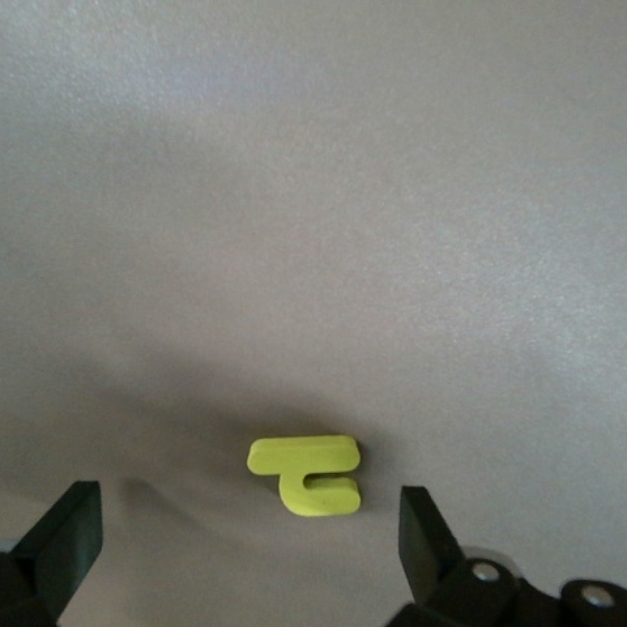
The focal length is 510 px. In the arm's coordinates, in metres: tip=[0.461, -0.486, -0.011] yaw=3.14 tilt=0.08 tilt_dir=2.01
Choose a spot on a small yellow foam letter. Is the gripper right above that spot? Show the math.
Small yellow foam letter: at (293, 457)
Where the gripper would land: (251, 510)
Gap right in the picture ≈ 0.013 m
Gap up in the picture ≈ 0.022 m
Picture right, in the arm's axes = (cos(yaw), sin(yaw)) = (cos(3.14), sin(3.14)) = (-1.000, 0.002)
Picture up, in the arm's axes = (-sin(yaw), cos(yaw)) = (-0.002, -1.000)
Move = gap right × picture right + gap up × picture up = 0.013 × (-1.000, 0.002) + 0.022 × (-0.002, -1.000) = (-0.013, -0.022) m
Goal = tip + move = (0.461, -0.486) + (-0.013, -0.022) = (0.448, -0.508) m
Distance to move = √((-0.013)² + (-0.022)²) = 0.026 m
Lined up (within 0.02 m)? 0.026 ≥ 0.02, so no
